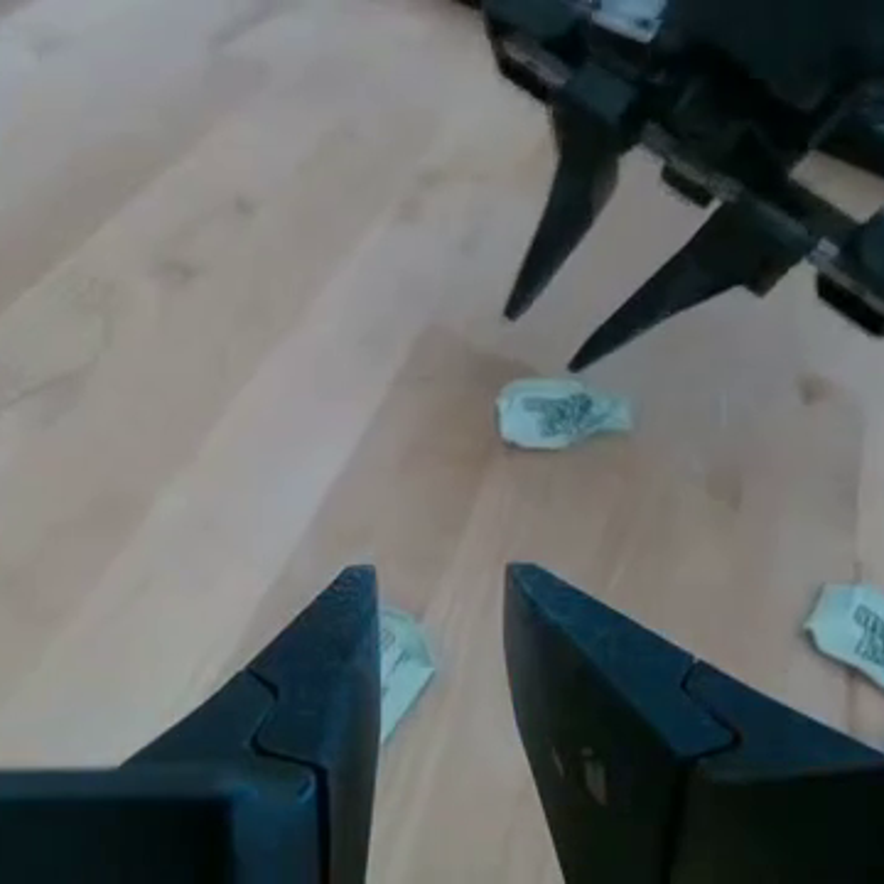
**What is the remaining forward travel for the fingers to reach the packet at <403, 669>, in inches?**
I'd say 4.0 inches.

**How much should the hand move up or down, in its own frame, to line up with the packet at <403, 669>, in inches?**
Shift 3.4 inches down.

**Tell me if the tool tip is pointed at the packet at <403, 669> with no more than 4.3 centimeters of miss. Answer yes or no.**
No.

